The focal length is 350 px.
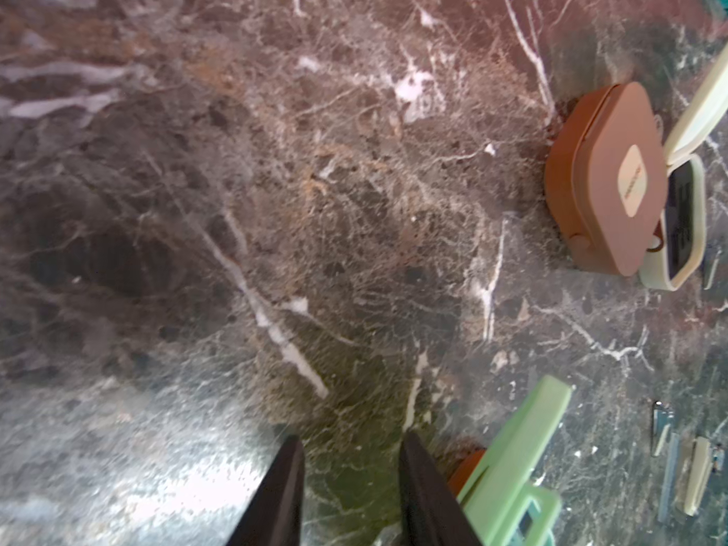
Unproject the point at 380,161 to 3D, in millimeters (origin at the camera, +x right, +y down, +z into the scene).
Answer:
(7, -50, 165)

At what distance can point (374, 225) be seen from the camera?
16.6 centimetres

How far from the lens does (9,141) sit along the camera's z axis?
0.094 metres

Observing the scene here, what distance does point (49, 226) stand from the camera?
10.1 centimetres

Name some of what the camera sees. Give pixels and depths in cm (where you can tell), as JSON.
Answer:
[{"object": "open cream case", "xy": [683, 218], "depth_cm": 35.8}, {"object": "mint lid", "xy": [514, 458]}, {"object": "brown case", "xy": [604, 186], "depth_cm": 23.1}]

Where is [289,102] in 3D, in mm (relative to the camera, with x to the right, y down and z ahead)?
(-30, -65, 138)

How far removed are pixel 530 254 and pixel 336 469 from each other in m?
0.172

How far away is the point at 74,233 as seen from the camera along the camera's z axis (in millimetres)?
104

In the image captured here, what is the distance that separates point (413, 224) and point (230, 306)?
96 mm

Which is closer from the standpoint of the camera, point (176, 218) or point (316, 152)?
point (176, 218)

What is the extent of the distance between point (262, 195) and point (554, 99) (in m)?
0.215

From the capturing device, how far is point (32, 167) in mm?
97

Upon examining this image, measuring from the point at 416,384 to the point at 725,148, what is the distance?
21.44 inches

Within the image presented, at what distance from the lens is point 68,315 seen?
0.106 metres

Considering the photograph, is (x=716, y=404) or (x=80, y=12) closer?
(x=80, y=12)

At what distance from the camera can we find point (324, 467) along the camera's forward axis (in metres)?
0.163

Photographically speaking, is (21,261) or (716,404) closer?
(21,261)

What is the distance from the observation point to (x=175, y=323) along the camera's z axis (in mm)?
123
